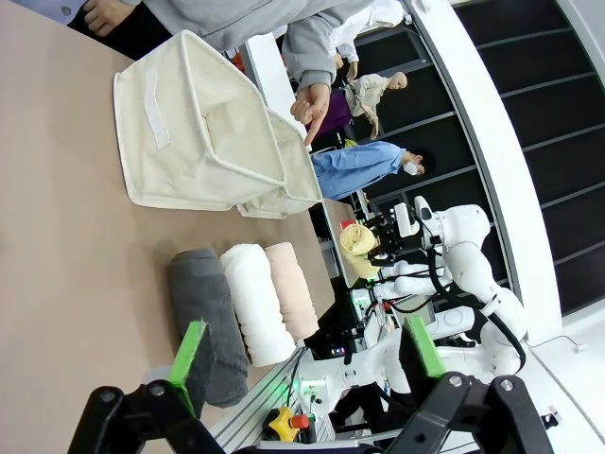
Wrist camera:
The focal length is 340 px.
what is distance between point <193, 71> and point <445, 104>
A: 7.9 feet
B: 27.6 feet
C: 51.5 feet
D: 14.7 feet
D

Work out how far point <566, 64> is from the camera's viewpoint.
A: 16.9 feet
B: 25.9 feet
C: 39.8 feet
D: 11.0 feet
D

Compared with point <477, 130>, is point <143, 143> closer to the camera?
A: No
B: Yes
B

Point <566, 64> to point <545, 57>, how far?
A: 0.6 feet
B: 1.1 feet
B

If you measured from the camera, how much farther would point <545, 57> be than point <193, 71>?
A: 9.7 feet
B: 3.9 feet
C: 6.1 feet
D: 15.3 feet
A

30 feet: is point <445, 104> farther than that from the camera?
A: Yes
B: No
B

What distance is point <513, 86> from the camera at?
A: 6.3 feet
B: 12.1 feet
B

